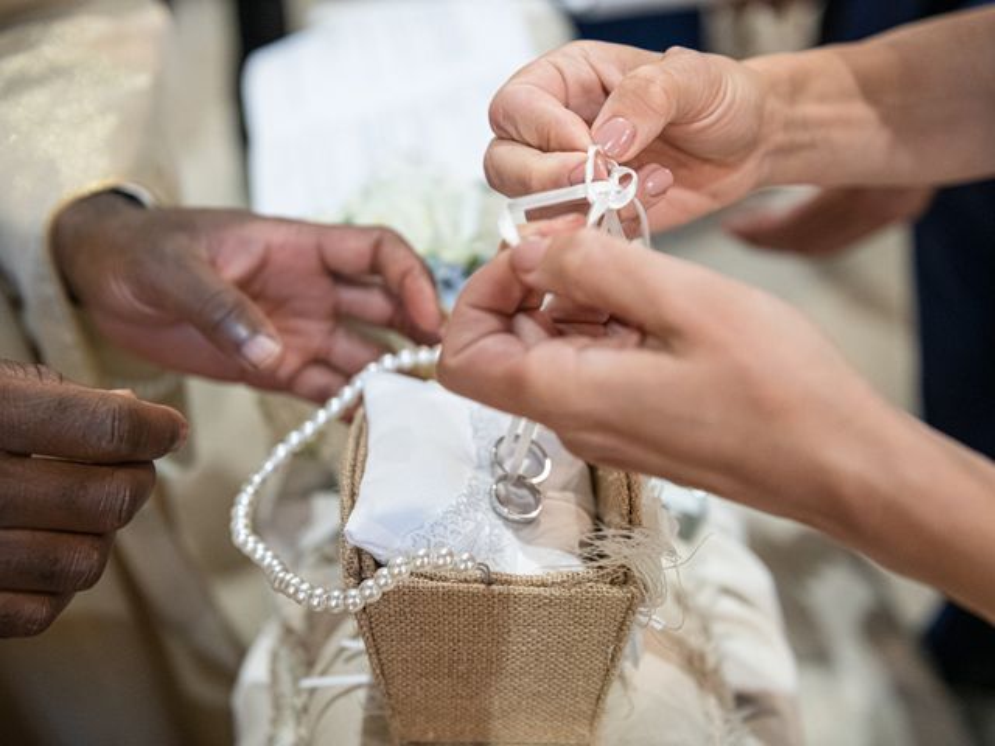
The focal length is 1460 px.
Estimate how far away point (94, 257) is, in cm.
76.0
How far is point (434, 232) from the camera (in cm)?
79.0
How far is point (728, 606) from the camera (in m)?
0.733
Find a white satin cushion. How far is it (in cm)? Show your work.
Location: (457, 482)
Opposite edges: (370, 442), (576, 541)
Size in pixels = √((576 - 370)² + (541 - 442)²) = 229 px
True size ≈ 8.8 cm
Distance = focal length · true size / size in pixels = 1460 · 8.8 / 229 = 56.1 cm
